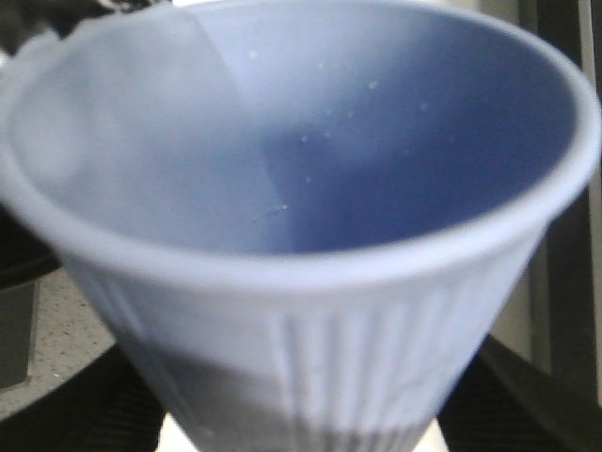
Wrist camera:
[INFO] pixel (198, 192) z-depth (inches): 4.2
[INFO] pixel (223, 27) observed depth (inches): 3.8
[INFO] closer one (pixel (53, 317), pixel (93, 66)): pixel (93, 66)
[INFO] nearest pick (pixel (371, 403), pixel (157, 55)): pixel (371, 403)
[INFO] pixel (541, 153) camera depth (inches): 2.6
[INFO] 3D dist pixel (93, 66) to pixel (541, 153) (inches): 2.9
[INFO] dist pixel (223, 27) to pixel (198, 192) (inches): 1.4
